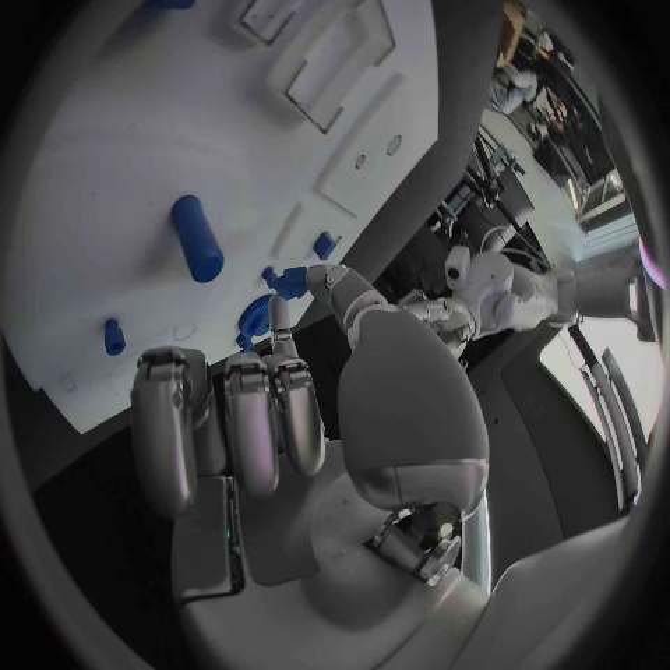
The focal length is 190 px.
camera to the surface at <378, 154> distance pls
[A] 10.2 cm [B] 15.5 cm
[B]
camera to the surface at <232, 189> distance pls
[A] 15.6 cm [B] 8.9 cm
[B]
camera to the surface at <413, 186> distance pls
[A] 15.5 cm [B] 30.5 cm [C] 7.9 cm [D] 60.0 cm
[B]
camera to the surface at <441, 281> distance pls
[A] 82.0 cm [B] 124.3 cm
[B]
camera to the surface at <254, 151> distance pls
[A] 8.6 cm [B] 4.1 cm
[A]
